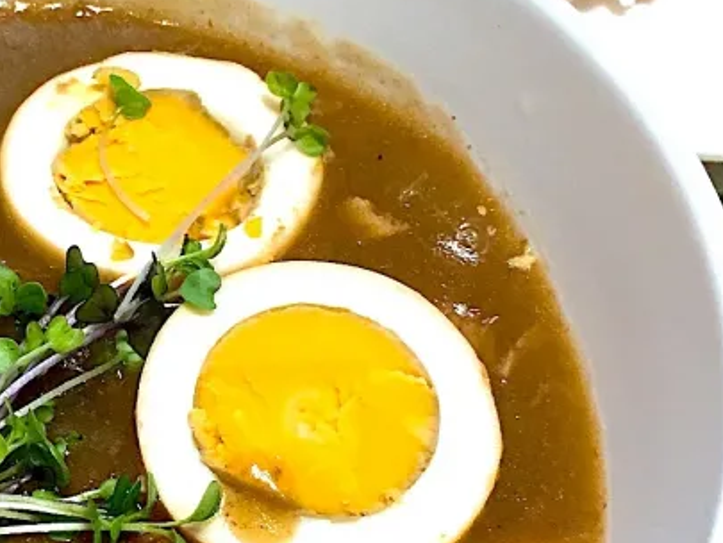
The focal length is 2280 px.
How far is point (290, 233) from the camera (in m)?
0.31
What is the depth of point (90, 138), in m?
0.32
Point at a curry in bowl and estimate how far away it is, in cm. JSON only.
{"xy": [29, 493], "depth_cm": 28.5}
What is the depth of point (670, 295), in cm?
27.7
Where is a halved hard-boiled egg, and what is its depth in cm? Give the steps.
Location: (320, 424)
Opposite edges: (141, 374), (495, 477)
Apparent span = √((495 - 141)² + (477 - 374)²) = 369 px
Actual span ≈ 4.7 cm
Distance = focal length · actual span / apparent span = 2280 · 4.7 / 369 = 29.0 cm
